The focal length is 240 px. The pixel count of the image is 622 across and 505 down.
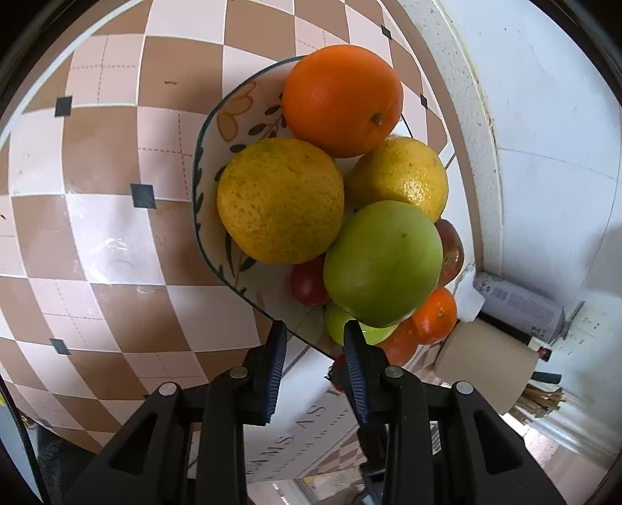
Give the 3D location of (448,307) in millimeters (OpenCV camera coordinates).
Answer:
(133, 43, 204)

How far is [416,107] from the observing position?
17.2 centimetres

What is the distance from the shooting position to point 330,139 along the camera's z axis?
3.79 inches

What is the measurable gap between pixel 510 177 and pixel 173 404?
0.407m

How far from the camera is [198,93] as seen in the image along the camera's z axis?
0.085 metres

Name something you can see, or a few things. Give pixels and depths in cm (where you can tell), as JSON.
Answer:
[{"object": "white wall ledge", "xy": [467, 117], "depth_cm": 20.7}, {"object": "spray can", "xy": [517, 303]}, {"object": "paper roll", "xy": [486, 361], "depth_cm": 33.6}, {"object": "patterned plate", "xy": [233, 117]}]

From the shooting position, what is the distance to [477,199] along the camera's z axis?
0.308 meters

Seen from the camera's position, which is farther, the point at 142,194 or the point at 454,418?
the point at 142,194

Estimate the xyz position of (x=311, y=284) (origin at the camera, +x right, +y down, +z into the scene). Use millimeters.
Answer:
(-1, 12, 135)

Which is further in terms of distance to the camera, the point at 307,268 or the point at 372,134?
the point at 307,268

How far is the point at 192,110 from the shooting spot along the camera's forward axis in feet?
0.287

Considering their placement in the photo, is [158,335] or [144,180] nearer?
[144,180]

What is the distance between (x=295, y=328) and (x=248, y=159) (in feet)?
0.307

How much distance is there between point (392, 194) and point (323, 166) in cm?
4.6

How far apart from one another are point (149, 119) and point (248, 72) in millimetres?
57

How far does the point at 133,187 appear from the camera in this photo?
0.084m

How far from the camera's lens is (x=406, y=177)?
11.3 cm

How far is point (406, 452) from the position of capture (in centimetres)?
3.9
